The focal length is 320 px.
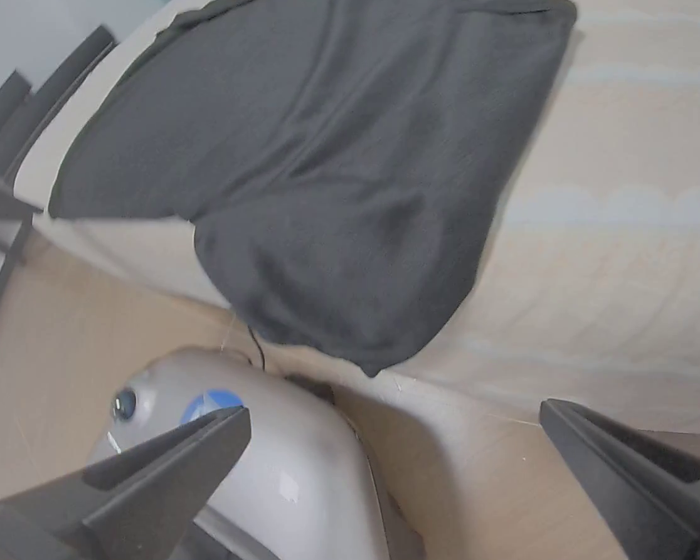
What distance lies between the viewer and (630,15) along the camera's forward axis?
0.388 ft

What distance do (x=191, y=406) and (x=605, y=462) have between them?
1.240ft

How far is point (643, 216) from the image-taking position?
3.50 inches

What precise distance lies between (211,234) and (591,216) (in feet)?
0.63

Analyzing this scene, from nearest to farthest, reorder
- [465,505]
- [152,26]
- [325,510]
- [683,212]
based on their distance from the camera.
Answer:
[683,212]
[325,510]
[465,505]
[152,26]

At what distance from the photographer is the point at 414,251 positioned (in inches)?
5.00

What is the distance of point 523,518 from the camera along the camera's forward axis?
36.3 centimetres

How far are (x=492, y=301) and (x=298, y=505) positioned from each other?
0.806 feet

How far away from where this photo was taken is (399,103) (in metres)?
0.15

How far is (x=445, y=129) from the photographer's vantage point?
0.418 feet

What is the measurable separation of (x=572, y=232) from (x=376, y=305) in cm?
8.6

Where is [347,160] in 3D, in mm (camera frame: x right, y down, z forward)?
(-2, -55, 146)

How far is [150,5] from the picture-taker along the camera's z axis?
5.534 ft

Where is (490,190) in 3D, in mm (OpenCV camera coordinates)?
(54, -34, 114)

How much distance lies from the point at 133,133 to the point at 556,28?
1.327 feet

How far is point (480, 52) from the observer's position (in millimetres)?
142

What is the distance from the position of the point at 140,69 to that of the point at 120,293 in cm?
77.2

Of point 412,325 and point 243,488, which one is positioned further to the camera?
point 243,488

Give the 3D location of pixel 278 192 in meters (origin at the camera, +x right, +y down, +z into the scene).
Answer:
(-0.036, -0.043, 0.159)

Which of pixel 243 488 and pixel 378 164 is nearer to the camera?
pixel 378 164

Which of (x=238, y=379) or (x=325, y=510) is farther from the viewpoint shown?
(x=238, y=379)

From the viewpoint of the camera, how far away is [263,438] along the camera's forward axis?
0.931 feet

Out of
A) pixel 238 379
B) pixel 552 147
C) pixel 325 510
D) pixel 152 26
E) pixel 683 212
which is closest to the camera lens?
pixel 683 212
